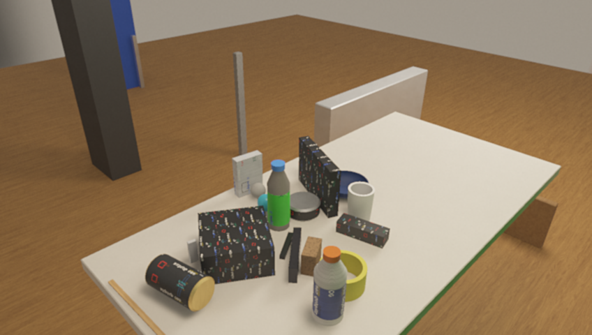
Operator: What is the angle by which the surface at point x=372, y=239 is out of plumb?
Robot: roughly 0 degrees
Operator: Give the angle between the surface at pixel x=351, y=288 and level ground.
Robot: roughly 90 degrees
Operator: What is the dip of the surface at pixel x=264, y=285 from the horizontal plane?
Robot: roughly 0 degrees
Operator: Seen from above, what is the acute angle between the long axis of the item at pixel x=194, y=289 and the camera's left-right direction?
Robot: roughly 33 degrees
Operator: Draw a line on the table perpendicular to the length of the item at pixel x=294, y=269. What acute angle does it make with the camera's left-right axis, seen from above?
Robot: roughly 4 degrees
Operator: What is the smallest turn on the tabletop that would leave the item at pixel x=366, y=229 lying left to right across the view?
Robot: roughly 31 degrees
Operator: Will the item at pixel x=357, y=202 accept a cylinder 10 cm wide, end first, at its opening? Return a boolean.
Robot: false
